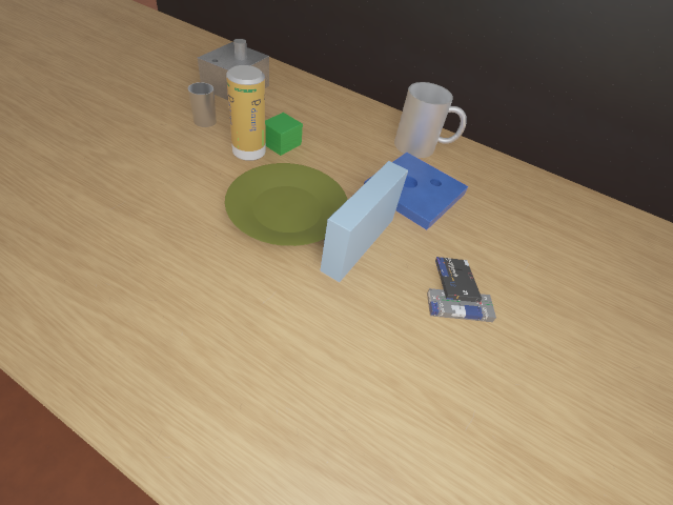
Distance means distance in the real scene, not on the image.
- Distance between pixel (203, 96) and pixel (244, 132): 12 centimeters
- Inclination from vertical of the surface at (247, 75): 89 degrees
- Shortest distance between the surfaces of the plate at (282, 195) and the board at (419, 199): 4 centimeters
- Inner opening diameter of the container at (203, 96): 4 centimeters
